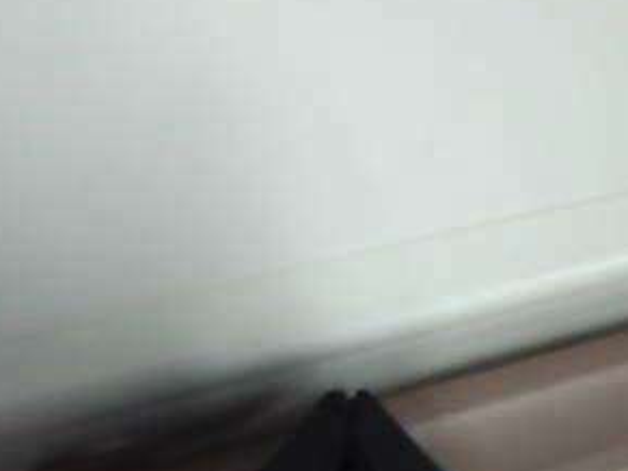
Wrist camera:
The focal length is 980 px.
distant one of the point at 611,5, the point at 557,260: point at 611,5
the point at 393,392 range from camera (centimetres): 14.8
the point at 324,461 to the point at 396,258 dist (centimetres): 4.4
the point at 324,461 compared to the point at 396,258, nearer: point at 324,461
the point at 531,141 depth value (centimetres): 16.2
